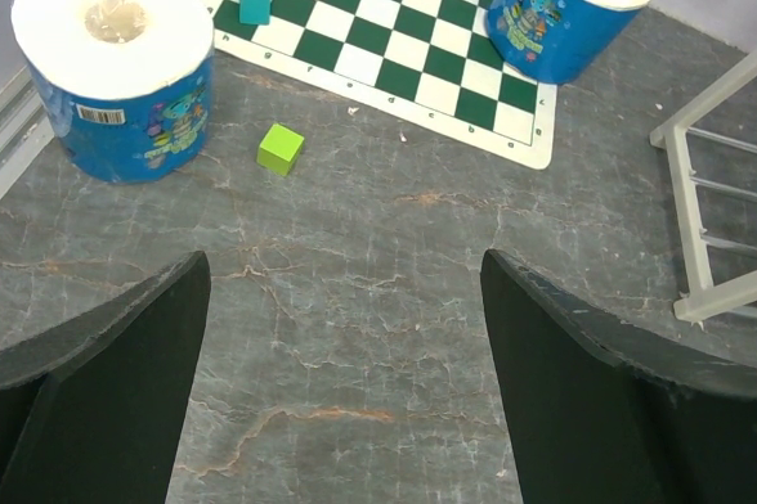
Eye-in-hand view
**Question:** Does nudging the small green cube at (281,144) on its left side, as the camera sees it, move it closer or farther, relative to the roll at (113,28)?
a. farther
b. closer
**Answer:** a.

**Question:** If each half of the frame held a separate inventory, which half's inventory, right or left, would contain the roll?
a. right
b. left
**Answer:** b.

